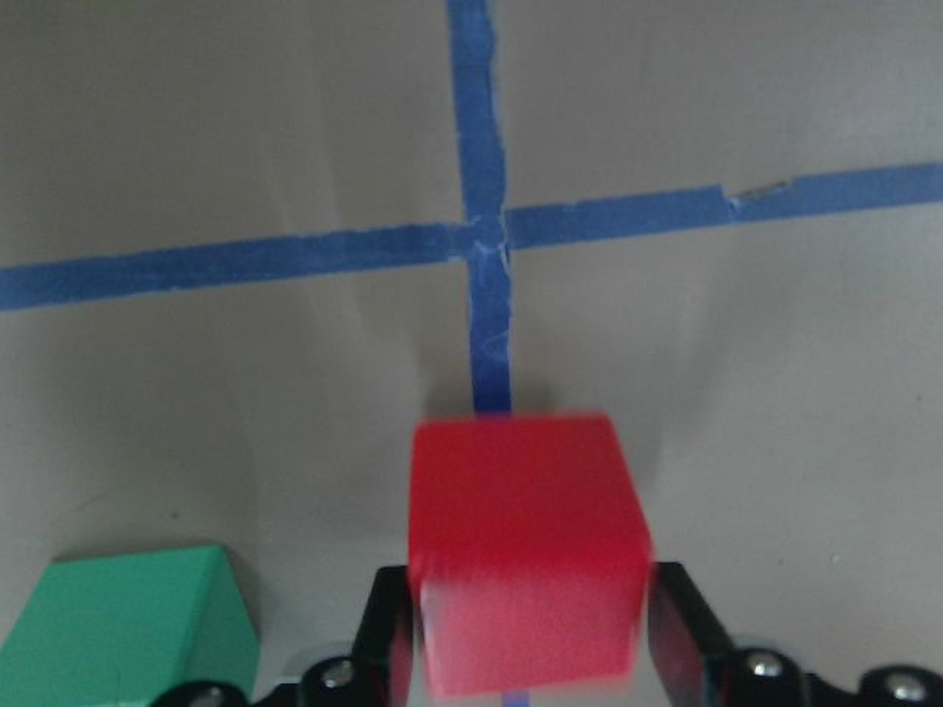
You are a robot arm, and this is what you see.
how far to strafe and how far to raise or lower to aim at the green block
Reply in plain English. Correction is 102 mm left and 11 mm down.
